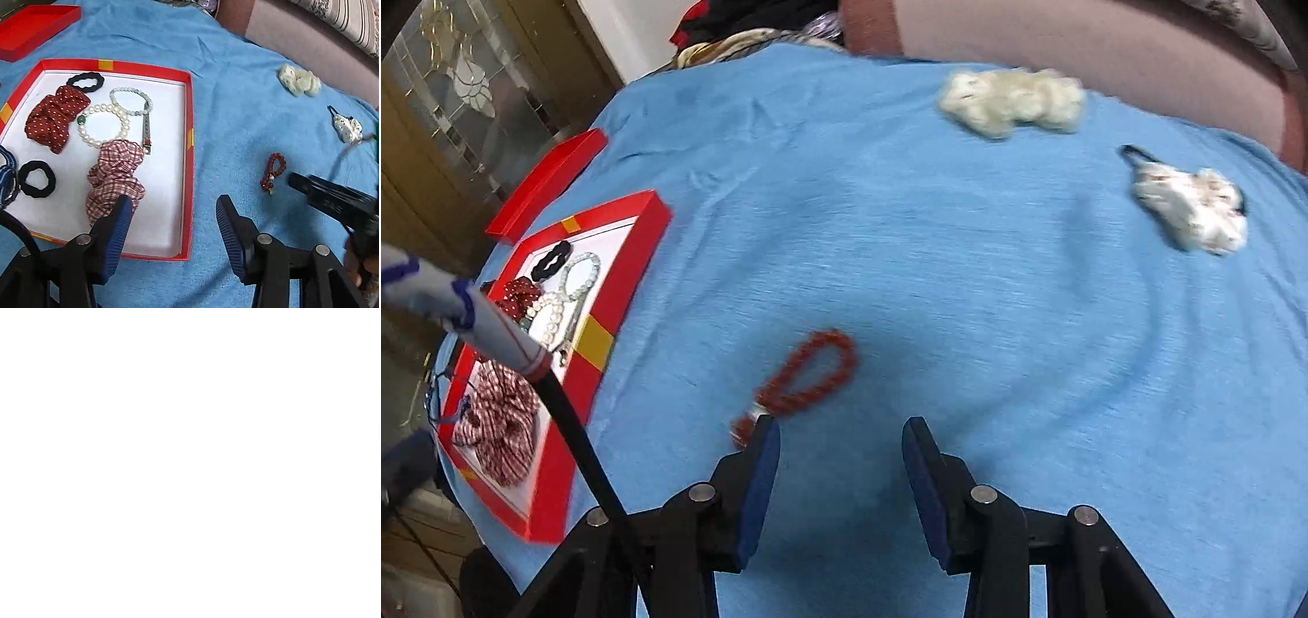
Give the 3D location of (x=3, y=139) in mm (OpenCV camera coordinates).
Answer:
(-250, -17, 190)

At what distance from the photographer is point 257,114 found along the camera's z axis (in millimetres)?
331

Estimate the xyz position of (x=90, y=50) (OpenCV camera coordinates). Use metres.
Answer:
(-0.187, -0.198, 0.322)

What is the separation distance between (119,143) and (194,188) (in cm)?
10.3

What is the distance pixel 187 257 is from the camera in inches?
6.75

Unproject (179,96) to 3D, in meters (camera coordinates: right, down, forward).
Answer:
(-0.015, -0.086, 0.299)

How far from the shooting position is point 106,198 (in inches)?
5.98

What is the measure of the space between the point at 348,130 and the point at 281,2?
16.47 inches

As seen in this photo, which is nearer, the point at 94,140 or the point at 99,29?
the point at 94,140

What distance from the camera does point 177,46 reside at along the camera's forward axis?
1.269ft

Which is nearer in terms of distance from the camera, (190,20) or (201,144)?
(201,144)

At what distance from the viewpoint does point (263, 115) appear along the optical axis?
0.334 meters

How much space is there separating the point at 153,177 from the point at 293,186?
17.4 cm

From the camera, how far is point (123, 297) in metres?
0.153

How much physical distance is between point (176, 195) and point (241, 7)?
1.913 ft

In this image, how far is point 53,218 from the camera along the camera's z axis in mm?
168

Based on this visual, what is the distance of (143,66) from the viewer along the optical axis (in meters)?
0.287

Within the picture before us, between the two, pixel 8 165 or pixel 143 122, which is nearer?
pixel 8 165

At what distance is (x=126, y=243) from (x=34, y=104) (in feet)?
0.771

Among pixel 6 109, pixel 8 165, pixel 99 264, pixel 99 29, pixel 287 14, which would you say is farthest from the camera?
pixel 287 14

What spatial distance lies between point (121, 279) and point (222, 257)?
107 mm

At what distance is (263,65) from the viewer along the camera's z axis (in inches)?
17.36

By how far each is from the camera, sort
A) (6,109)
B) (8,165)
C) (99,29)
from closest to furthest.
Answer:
(8,165)
(6,109)
(99,29)
